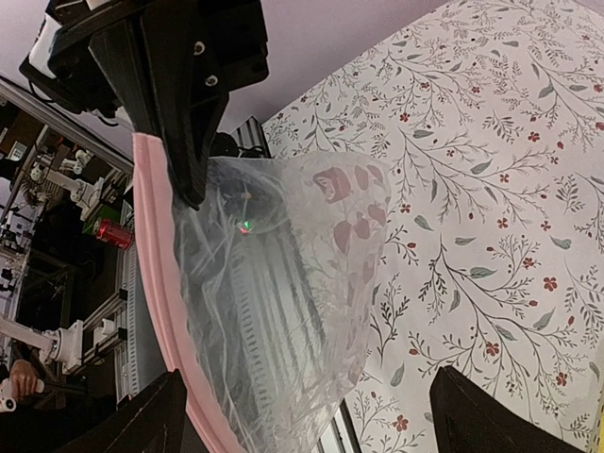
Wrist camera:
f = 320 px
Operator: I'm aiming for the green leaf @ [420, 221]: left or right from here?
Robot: right
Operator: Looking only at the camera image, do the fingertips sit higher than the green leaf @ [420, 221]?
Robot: no
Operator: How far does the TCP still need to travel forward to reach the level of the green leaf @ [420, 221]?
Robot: 0.30 m
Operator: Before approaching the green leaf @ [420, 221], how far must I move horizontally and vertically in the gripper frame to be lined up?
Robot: 0.15 m right, 0.08 m down
